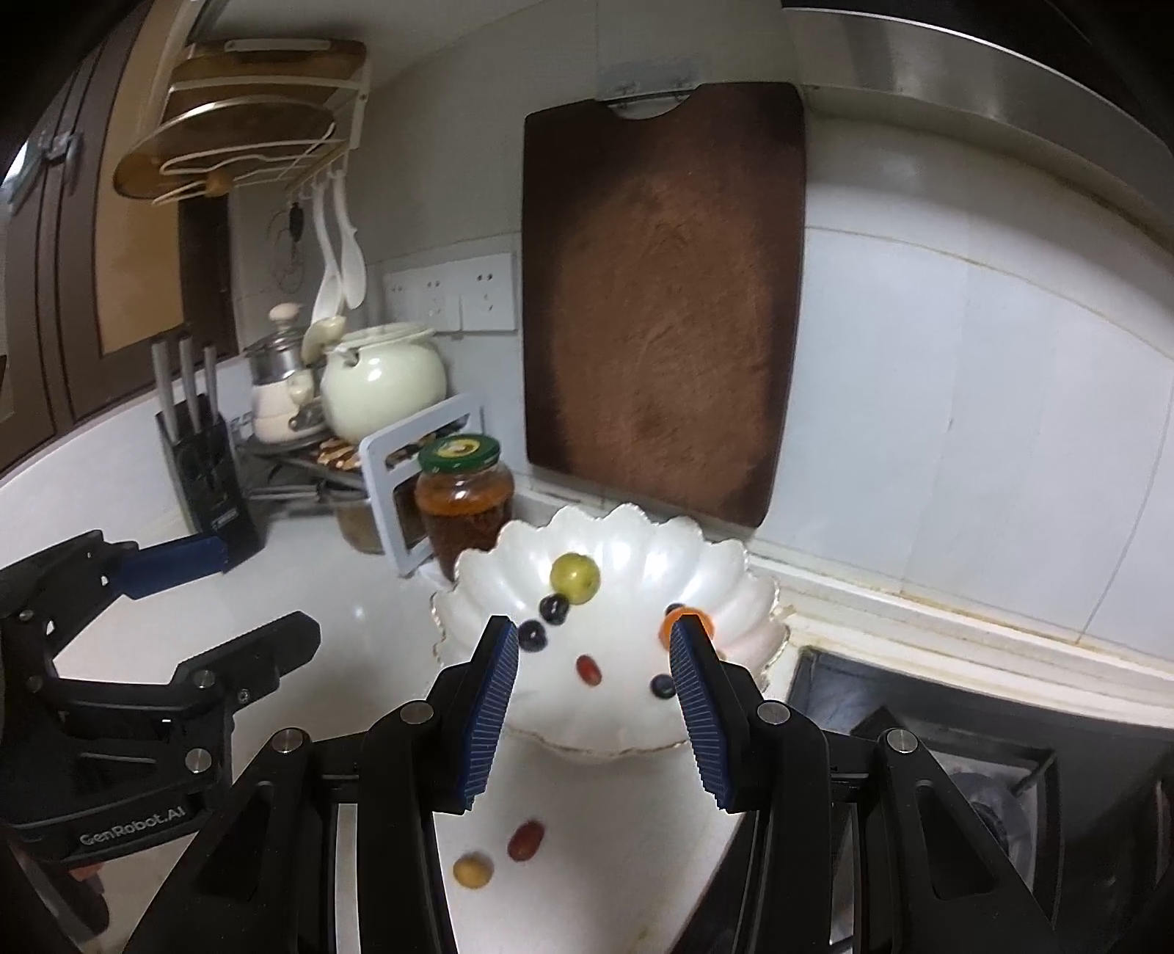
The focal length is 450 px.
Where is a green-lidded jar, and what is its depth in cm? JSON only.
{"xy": [467, 485], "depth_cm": 41.1}
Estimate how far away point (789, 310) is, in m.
0.29
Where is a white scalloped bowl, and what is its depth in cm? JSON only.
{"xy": [650, 564], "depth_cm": 45.6}
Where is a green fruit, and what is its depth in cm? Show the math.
Position in the image: (572, 574)
Endpoints: (554, 561), (597, 592)
Size in the image = sqrt((597 - 554)**2 + (592 - 561)**2) = 53 px
Physical size ~ 5.0 cm
Distance = focal length * physical size / size in the image = 450 * 5.0 / 53 = 42.5 cm
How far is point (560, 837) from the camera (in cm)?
23.5
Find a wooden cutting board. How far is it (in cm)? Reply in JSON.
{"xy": [662, 233], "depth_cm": 32.0}
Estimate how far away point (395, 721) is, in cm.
7.3
